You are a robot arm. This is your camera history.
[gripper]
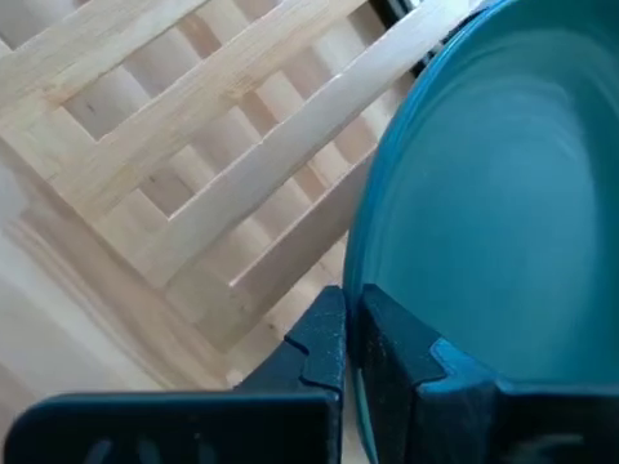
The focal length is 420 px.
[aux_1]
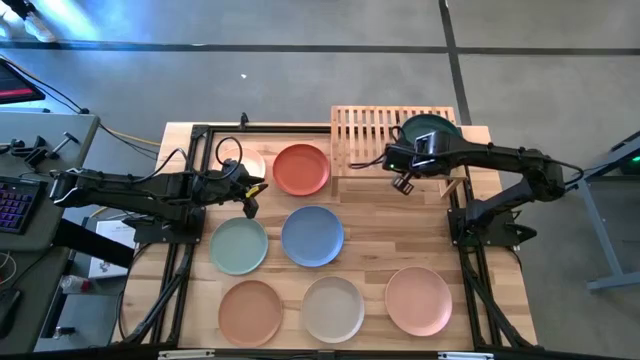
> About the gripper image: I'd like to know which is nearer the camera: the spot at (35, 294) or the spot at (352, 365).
The spot at (352, 365) is in front.
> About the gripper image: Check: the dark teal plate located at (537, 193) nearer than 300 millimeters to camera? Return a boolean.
true
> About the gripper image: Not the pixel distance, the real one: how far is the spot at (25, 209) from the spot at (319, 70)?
approx 219 millimeters
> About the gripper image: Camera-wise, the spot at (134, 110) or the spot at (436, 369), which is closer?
The spot at (436, 369).
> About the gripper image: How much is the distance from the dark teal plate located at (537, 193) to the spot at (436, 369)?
approx 124 millimeters
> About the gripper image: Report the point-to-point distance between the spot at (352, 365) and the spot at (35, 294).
Somewhere around 233 millimeters.
